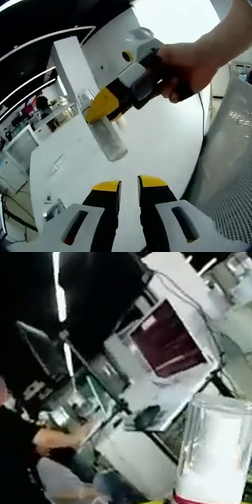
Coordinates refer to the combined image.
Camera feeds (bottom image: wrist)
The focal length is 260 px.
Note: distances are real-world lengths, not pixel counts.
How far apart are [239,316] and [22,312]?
10.282 ft

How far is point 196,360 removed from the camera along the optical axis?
28.87 inches

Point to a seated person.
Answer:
(3,440)

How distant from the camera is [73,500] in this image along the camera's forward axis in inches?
55.64

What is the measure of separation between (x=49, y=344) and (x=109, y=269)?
112.4 centimetres

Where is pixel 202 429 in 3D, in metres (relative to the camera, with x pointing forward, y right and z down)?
(0.087, 0.026, 0.018)

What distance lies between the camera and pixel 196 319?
14.280 feet

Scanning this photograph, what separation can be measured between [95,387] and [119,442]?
1.541 ft

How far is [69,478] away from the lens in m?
1.517

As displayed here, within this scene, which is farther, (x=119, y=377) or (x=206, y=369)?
(x=119, y=377)

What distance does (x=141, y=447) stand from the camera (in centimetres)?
177.6

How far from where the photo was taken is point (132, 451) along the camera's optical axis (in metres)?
1.756

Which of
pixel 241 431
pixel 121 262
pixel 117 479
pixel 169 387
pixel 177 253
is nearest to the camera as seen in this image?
pixel 241 431

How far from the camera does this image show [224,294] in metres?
3.734

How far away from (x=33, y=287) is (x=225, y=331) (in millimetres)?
2898

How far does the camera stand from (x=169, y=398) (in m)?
0.774

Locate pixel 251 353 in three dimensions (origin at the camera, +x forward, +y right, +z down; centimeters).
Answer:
(349.9, 181.6, -36.7)

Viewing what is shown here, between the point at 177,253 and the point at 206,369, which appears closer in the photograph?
the point at 206,369
